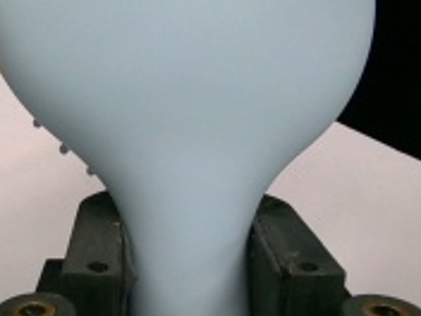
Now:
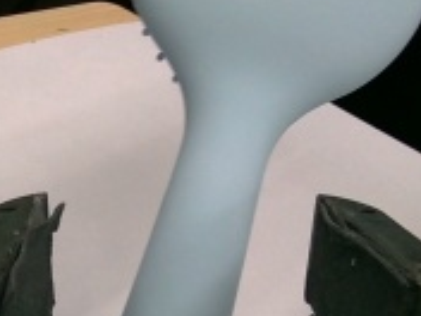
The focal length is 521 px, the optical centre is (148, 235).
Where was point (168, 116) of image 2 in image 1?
hidden
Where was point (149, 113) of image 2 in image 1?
hidden
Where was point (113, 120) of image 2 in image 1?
hidden
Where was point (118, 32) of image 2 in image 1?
hidden
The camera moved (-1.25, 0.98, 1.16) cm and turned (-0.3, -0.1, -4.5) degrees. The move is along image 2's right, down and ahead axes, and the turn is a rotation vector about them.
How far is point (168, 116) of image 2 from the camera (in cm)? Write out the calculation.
Match in image 1: hidden, so can't triangulate
Depth by eye ≈ 41.2 cm
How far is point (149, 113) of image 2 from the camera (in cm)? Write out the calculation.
Match in image 1: hidden, so can't triangulate
Depth by eye ≈ 40.7 cm
